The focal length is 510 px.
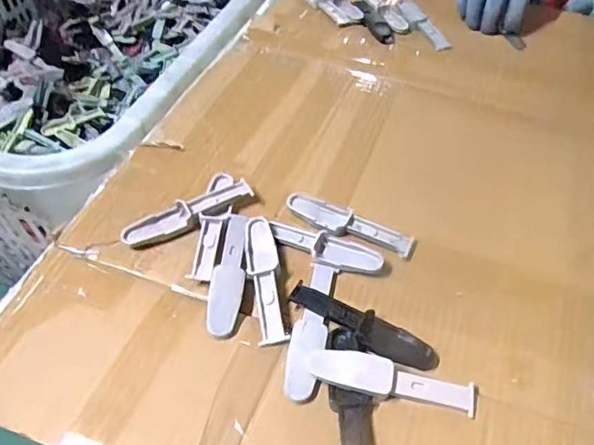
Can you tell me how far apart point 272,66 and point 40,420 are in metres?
0.392

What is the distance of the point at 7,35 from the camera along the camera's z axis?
3.147ft

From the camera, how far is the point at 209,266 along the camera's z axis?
375 millimetres

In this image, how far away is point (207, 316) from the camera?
0.346 m

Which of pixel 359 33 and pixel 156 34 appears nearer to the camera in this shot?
pixel 359 33

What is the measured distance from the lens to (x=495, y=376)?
32.8cm

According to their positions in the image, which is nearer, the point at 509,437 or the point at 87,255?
the point at 509,437

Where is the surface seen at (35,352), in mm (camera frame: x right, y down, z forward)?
(-168, 84, 339)

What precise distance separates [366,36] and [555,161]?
25.9cm

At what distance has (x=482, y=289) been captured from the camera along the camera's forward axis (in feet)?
1.226

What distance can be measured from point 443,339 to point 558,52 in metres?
0.420

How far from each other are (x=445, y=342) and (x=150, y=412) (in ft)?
0.639

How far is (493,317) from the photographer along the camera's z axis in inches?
14.12

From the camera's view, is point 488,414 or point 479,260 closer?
point 488,414

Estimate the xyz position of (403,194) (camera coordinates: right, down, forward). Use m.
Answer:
(0.094, -0.025, 0.448)

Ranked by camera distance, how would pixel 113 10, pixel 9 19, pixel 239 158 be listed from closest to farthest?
pixel 239 158 → pixel 9 19 → pixel 113 10

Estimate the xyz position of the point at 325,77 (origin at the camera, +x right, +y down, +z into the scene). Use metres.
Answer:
(0.030, -0.154, 0.545)

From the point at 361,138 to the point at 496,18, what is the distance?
26.5cm

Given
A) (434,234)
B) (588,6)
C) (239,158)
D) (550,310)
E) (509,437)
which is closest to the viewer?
(509,437)

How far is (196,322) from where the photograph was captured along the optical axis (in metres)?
0.351

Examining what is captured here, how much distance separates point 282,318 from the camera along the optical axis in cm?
34.9

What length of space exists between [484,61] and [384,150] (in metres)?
0.195

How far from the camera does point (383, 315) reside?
1.168 feet
